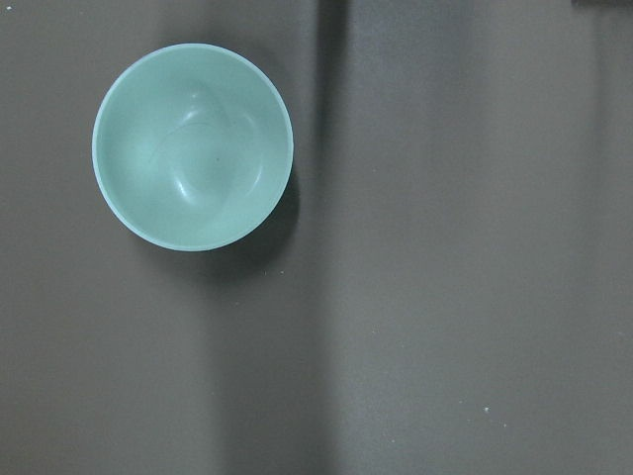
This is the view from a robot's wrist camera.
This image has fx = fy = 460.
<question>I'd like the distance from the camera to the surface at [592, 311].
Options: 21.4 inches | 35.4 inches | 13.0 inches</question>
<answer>13.0 inches</answer>
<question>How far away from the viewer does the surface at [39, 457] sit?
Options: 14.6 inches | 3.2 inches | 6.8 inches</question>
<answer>14.6 inches</answer>
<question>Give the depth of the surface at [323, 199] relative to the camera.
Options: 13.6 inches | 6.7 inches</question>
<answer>13.6 inches</answer>
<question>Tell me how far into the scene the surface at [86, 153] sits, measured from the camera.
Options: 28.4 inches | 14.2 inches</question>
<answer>14.2 inches</answer>
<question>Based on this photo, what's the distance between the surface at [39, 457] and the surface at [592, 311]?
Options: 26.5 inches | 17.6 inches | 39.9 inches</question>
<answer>17.6 inches</answer>
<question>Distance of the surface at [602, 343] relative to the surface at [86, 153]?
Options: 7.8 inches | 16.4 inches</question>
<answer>16.4 inches</answer>
